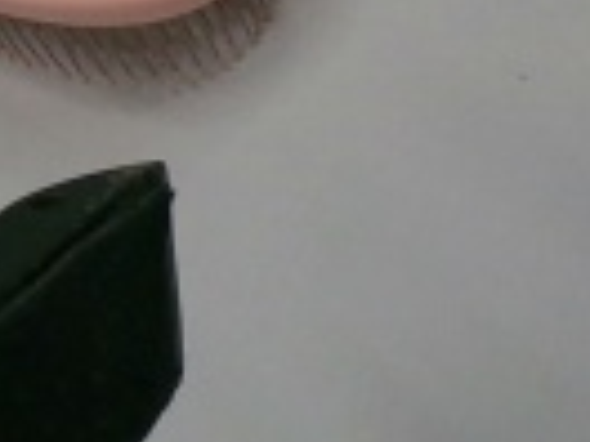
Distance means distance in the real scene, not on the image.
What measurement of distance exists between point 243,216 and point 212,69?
0.156 ft

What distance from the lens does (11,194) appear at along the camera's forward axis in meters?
0.237

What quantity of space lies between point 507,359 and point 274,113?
3.32 inches

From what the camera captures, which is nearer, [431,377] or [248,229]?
[431,377]

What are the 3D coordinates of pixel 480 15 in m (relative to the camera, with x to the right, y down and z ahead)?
(0.043, -0.049, 0.226)

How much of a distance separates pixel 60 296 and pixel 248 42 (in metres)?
0.173

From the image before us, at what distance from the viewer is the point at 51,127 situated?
247mm

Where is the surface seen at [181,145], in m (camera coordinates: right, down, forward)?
(-0.024, -0.017, 0.230)

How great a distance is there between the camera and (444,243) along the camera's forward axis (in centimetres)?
19.1

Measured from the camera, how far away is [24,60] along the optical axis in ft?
0.871

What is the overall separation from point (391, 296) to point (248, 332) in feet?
0.091

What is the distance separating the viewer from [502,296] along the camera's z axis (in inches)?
7.07

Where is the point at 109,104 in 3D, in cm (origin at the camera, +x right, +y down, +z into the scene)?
(-4.2, -2.8, 24.6)

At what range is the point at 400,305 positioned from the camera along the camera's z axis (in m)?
0.187

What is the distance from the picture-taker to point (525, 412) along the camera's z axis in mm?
165

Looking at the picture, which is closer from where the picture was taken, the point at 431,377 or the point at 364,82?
the point at 431,377

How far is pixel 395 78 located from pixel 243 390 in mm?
78

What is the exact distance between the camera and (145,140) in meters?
0.234

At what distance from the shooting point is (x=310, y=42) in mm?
238

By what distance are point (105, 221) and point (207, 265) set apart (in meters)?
0.123
